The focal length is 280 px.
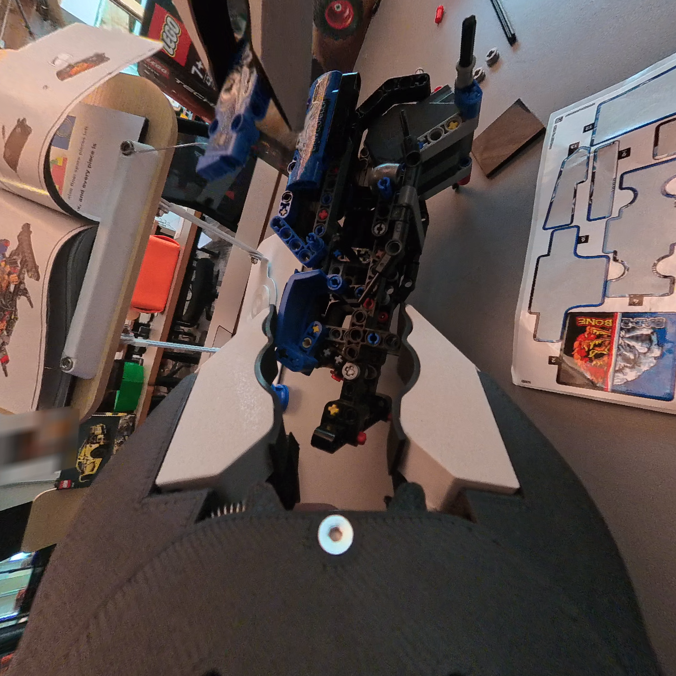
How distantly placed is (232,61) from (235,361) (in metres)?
0.121

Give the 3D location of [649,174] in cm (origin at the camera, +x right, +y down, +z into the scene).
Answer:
(12.6, -6.6, 11.5)

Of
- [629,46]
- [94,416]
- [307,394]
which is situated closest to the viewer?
[629,46]

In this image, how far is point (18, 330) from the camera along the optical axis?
235 mm

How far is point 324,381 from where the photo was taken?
25.2 cm

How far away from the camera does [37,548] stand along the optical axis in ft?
4.772

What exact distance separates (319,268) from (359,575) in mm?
120

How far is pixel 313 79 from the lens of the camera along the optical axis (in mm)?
318

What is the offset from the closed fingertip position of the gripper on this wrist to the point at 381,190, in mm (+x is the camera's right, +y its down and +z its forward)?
(19, -49, -27)

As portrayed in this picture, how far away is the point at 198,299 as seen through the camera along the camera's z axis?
7.037 ft

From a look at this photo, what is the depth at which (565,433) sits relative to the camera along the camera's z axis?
0.118m

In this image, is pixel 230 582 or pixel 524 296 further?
pixel 524 296

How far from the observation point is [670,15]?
0.396 ft

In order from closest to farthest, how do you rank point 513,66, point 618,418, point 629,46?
point 618,418
point 629,46
point 513,66

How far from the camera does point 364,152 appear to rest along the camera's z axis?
0.468ft

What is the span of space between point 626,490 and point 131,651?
0.146 metres

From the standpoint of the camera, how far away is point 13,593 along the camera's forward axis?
3592mm

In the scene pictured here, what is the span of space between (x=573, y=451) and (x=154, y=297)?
5.940ft

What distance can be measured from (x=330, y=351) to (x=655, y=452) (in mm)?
126

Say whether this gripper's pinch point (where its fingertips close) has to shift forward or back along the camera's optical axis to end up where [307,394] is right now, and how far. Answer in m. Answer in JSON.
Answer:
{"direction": "forward", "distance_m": 0.118}

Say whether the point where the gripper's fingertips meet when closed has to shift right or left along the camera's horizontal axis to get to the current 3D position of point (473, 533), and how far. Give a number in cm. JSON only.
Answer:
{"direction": "right", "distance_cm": 2.3}

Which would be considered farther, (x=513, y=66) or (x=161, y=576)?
(x=513, y=66)

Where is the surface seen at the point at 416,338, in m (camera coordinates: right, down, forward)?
(0.029, 0.000, 0.106)

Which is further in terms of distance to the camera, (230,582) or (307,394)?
(307,394)

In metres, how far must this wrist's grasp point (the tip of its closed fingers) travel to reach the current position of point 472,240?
0.093

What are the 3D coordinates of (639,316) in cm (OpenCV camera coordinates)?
(11.5, -0.8, 10.8)

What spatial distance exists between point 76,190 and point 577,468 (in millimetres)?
412
